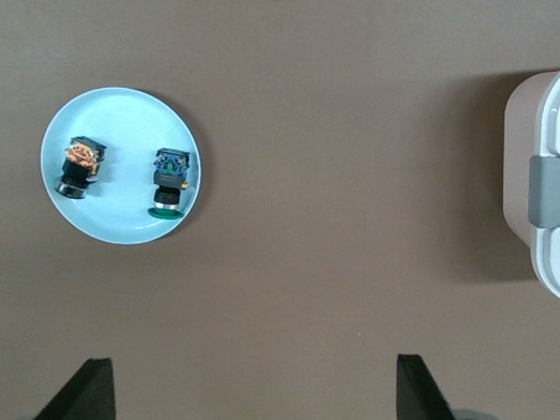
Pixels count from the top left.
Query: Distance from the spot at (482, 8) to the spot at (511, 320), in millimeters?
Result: 385 mm.
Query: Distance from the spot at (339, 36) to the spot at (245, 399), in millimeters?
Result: 480 mm.
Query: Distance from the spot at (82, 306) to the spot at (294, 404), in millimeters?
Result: 308 mm.
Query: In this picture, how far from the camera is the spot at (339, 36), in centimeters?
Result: 51.8 cm.
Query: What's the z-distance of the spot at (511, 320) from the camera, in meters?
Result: 0.614 m.
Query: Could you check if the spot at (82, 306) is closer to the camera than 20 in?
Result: Nope.
